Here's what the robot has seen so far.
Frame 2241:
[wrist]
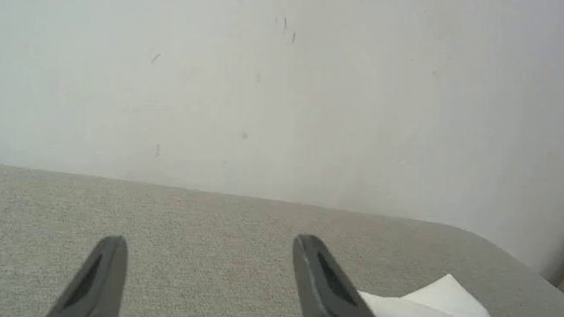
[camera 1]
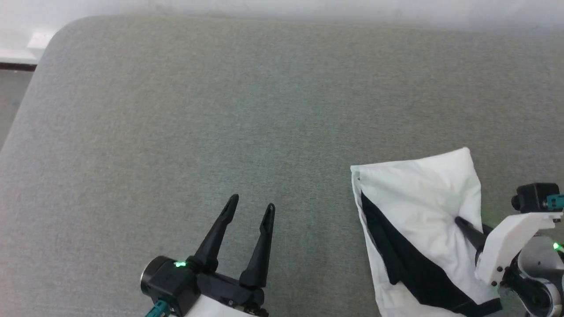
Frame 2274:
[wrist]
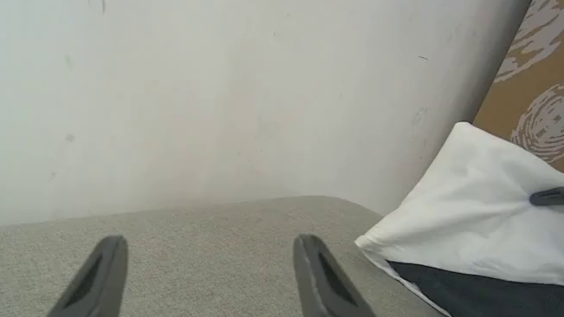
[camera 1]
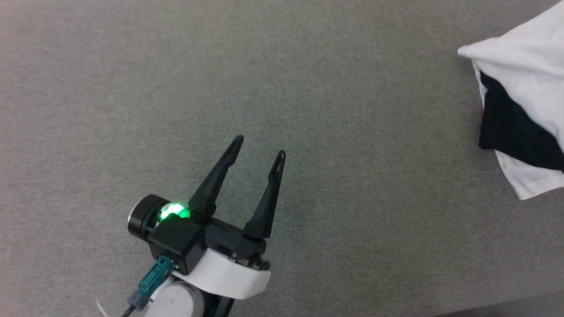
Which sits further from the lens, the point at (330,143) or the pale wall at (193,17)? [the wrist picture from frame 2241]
The point at (330,143).
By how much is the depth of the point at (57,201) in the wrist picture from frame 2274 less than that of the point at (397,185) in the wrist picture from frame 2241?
31.4 centimeters.
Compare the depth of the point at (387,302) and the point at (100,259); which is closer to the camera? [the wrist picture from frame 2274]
The point at (100,259).
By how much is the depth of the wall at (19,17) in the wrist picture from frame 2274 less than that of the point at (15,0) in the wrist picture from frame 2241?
6.2 centimeters.
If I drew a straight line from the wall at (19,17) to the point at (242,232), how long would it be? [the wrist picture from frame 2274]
31.6 centimeters.
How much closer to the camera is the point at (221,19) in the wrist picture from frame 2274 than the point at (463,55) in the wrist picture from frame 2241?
17.4 centimeters.
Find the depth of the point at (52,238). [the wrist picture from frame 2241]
30.7 centimeters.
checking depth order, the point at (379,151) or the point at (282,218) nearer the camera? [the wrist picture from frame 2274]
The point at (282,218).
